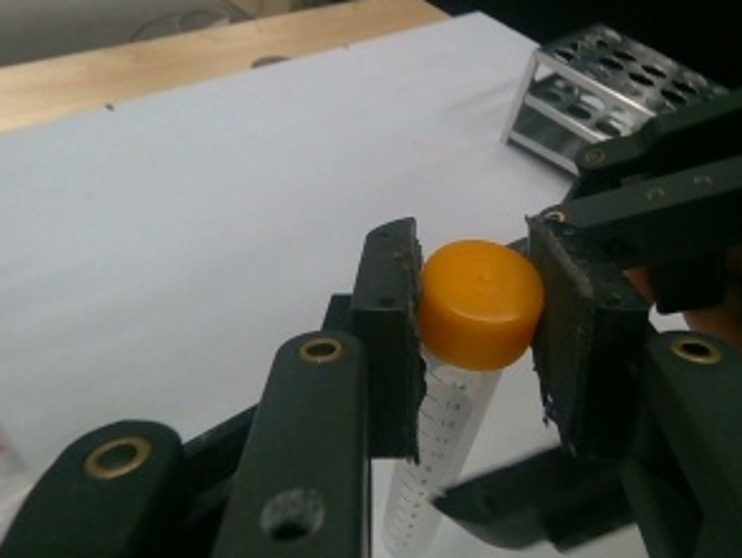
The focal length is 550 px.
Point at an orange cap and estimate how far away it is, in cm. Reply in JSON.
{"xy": [480, 301], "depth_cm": 9.1}
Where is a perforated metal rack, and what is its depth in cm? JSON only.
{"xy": [604, 82], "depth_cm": 35.0}
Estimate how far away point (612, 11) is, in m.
1.05
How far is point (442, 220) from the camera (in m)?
0.33
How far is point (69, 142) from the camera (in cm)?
30.5
